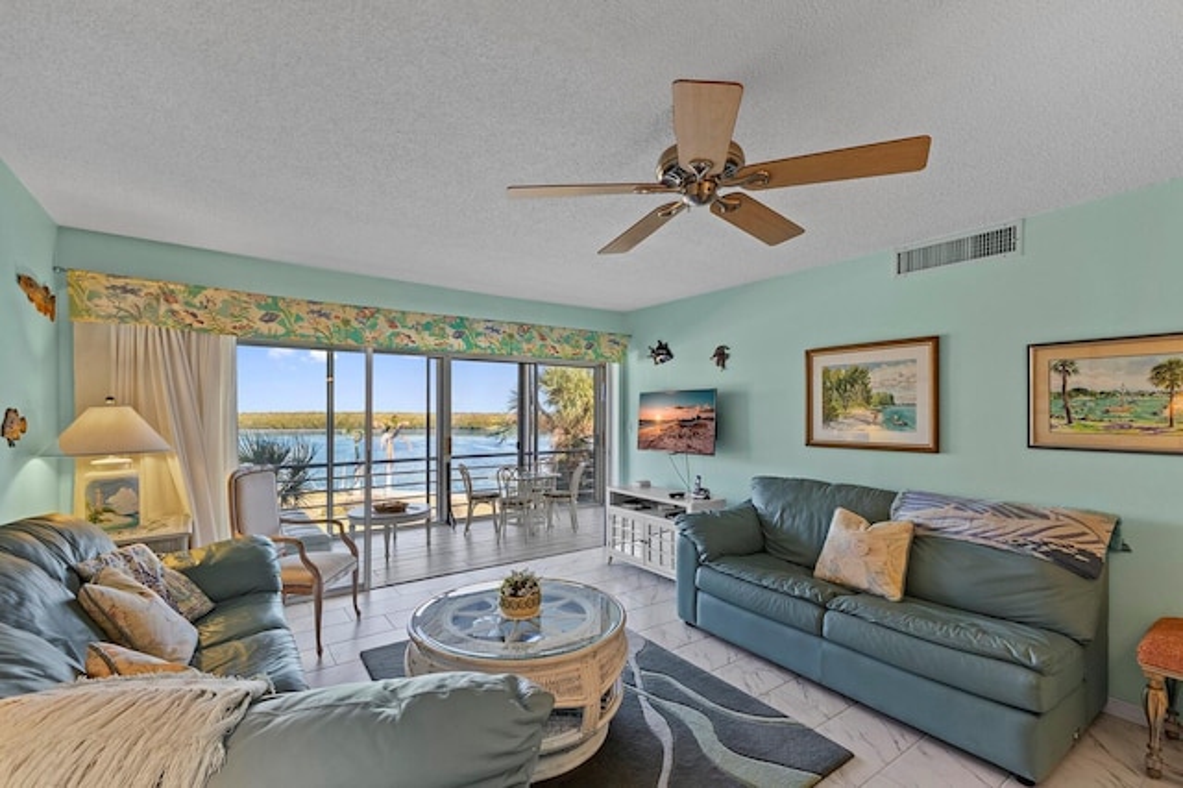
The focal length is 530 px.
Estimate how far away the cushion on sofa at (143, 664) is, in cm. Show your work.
Edges: (84, 669), (194, 669)
Real size ~ 29.8 cm
Size in the image = 194 - 84 = 110 px
Depth = focal length * real size / size in the image = 530 * 29.8 / 110 = 143.6 cm
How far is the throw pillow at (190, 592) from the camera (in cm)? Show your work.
Edges: (162, 568), (208, 614)
Real size ~ 29.3 cm
Size in the image = sqrt((208 - 162)**2 + (614 - 568)**2) = 65 px
Depth = focal length * real size / size in the image = 530 * 29.3 / 65 = 238.9 cm
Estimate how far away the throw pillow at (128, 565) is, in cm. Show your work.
Edges: (75, 566), (164, 581)
Real size ~ 38.4 cm
Size in the image = sqrt((164 - 75)**2 + (581 - 566)**2) = 90 px
Depth = focal length * real size / size in the image = 530 * 38.4 / 90 = 226.1 cm
